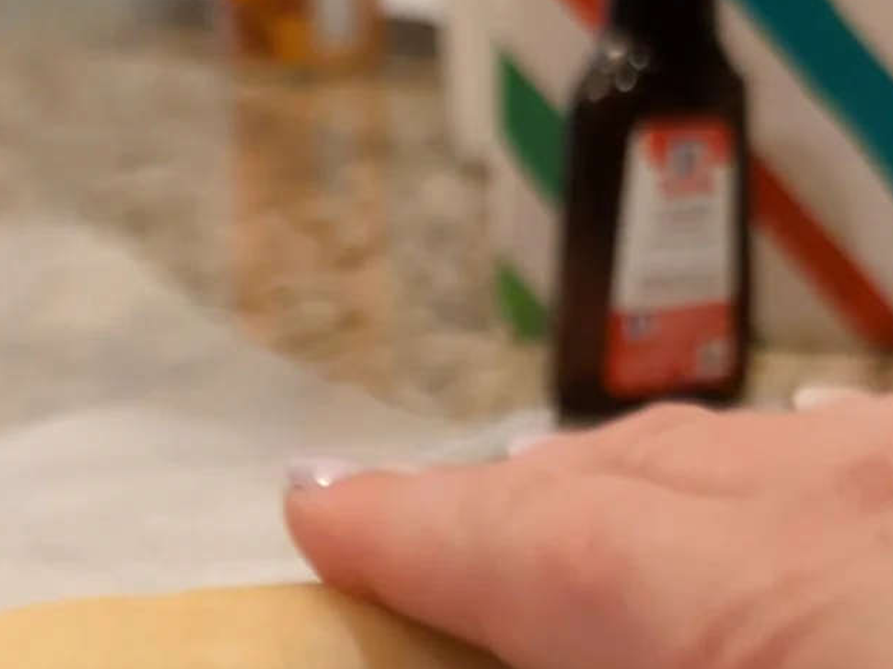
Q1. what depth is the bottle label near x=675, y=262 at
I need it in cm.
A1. 36 centimetres

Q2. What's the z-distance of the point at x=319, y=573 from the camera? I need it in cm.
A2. 25 centimetres

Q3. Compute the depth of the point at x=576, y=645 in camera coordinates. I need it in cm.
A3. 22 centimetres

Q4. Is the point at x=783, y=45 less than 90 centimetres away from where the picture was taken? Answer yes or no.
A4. yes

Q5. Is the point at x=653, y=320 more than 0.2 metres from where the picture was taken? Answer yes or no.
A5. yes

